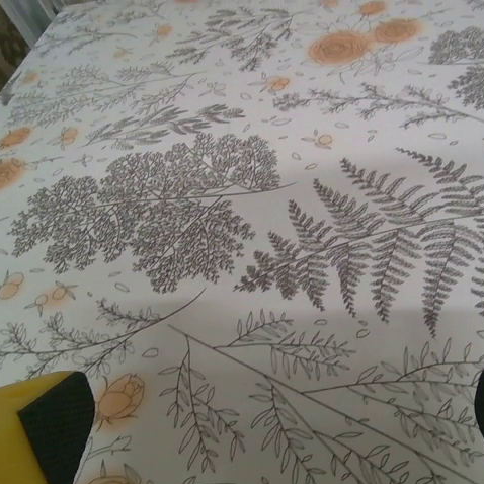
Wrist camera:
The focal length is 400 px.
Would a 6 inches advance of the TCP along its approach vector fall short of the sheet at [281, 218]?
No
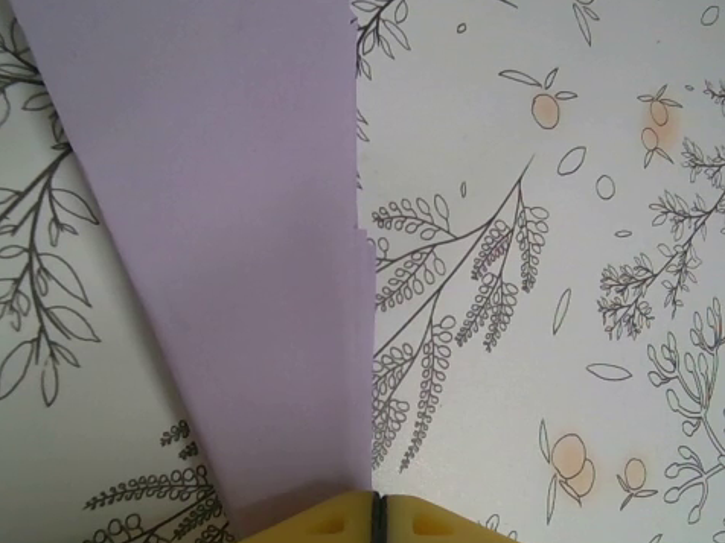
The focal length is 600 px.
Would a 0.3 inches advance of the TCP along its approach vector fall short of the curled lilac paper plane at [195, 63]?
Yes
